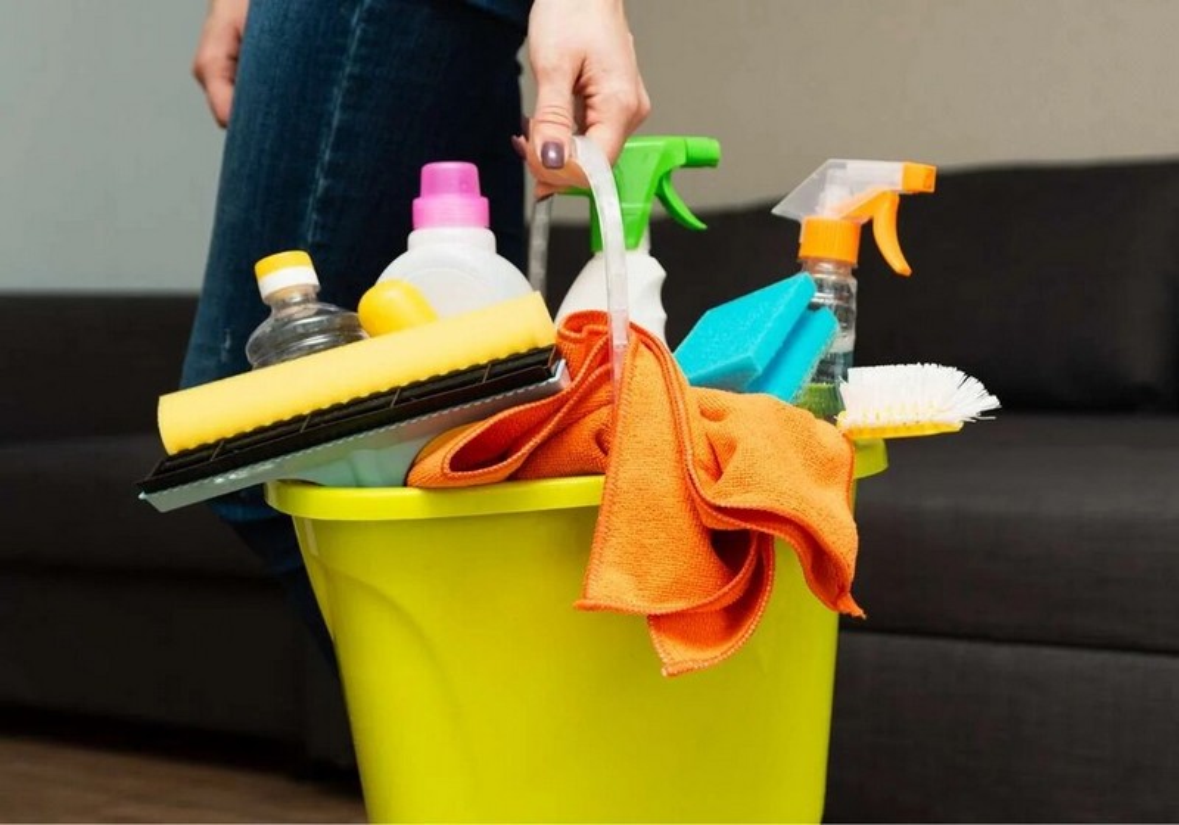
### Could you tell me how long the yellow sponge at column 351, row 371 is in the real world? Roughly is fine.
0.2 metres

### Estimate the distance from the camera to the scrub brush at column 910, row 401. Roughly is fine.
1.3 metres

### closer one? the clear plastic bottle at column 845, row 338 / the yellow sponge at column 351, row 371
The yellow sponge

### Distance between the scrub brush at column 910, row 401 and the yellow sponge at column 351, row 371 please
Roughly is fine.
0.3 metres

